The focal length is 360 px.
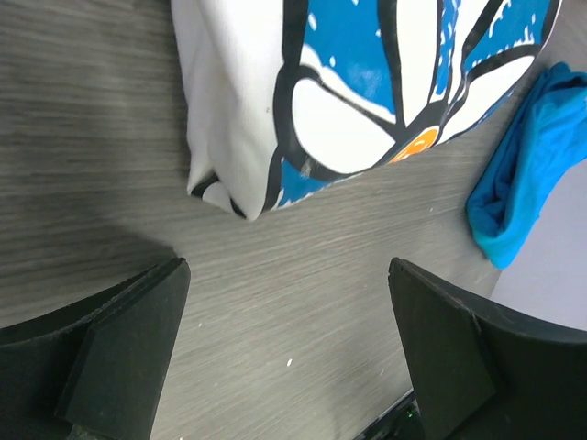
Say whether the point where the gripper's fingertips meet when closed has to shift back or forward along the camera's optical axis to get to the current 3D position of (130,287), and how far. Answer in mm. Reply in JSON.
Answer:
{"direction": "back", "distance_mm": 43}

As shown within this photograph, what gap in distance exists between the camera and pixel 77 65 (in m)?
0.102

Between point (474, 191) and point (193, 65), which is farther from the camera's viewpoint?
point (474, 191)

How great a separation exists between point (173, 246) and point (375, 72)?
0.335 ft

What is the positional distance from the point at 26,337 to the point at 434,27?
0.525ft

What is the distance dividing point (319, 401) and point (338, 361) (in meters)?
0.041

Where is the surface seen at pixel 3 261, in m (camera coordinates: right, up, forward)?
(-0.089, -0.012, 0.108)

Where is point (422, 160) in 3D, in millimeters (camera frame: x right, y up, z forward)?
(93, 45, 262)

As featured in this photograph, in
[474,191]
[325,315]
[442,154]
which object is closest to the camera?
[325,315]

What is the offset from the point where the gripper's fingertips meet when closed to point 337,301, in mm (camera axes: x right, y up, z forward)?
(34, -39, 110)

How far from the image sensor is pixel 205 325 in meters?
0.178

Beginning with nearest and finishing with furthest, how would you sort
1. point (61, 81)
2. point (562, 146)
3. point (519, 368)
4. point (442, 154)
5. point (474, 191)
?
point (519, 368) < point (61, 81) < point (442, 154) < point (474, 191) < point (562, 146)

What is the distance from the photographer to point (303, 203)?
19.2cm

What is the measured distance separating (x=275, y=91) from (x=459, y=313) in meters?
0.075

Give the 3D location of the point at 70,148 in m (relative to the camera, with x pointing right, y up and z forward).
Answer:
(-0.068, 0.022, 0.108)

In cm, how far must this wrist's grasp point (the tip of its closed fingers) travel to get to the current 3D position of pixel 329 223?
7.3

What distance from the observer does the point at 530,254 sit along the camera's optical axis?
2.028 ft

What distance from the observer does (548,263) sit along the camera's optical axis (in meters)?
0.602

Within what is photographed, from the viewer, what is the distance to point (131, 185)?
12.6cm

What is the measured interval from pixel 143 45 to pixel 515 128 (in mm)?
359

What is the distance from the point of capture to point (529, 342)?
0.062 m

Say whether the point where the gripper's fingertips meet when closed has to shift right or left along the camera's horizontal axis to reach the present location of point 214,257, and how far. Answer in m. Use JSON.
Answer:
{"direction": "left", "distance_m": 0.033}

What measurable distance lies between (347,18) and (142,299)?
104 mm

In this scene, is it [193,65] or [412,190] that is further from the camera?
[412,190]

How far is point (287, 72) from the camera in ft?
0.328

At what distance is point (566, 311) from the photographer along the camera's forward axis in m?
0.598

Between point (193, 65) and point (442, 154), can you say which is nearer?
point (193, 65)
